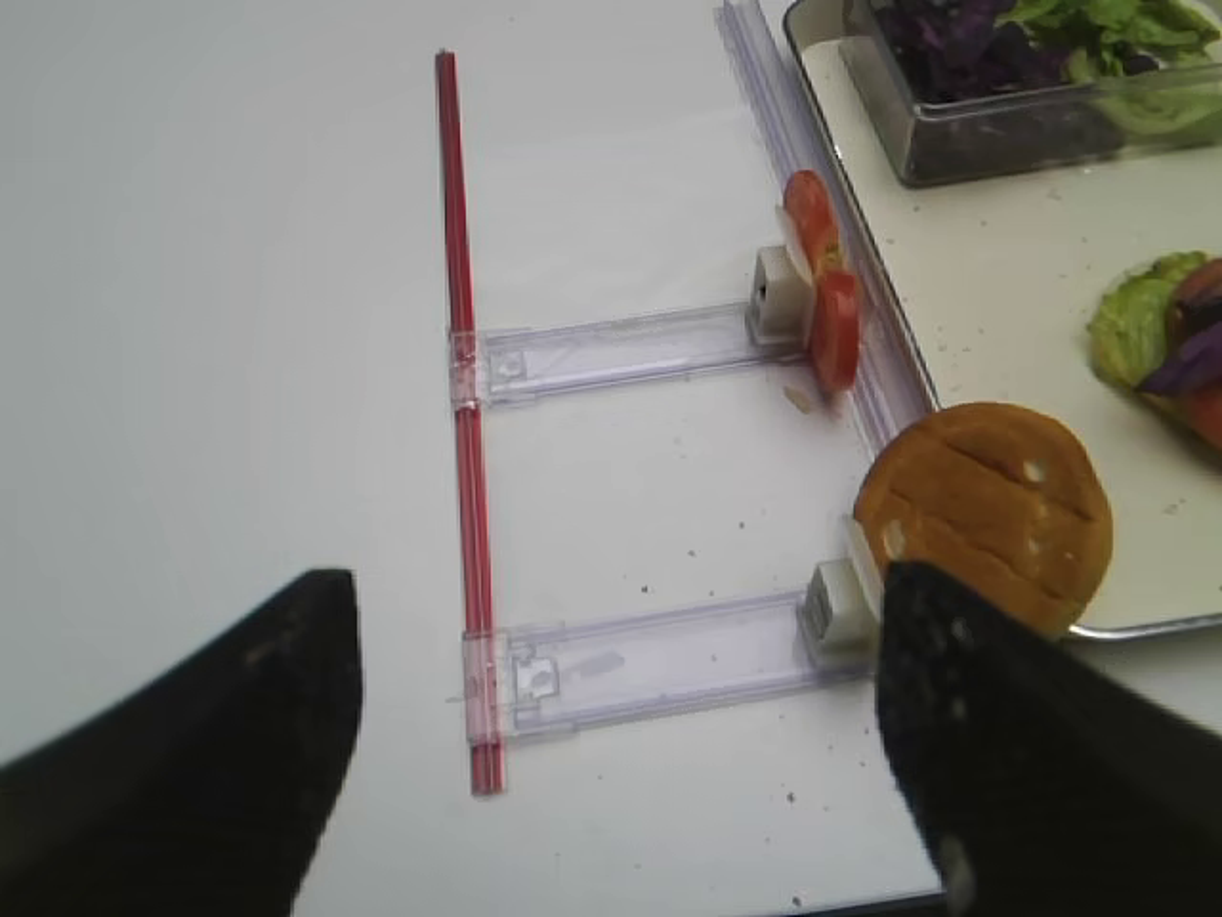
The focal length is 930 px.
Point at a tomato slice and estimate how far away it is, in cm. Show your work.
Location: (837, 310)
Endpoints: (835, 270), (835, 392)
Apparent size = 392 − 270 = 122 px
True size ≈ 4.7 cm
Depth = focal length × true size / apparent size = 930 × 4.7 / 122 = 35.8 cm
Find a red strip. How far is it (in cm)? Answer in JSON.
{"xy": [468, 430], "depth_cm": 39.2}
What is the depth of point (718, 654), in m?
0.334
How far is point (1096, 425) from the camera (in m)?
0.374
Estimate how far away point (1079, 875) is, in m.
0.073
